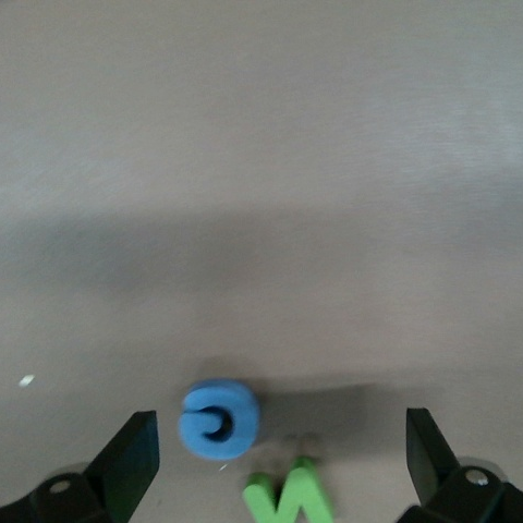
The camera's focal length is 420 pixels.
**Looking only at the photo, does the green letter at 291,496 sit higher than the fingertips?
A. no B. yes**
A

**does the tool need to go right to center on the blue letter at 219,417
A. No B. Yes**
A

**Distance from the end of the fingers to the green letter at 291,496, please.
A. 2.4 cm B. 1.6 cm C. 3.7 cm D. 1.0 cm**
C

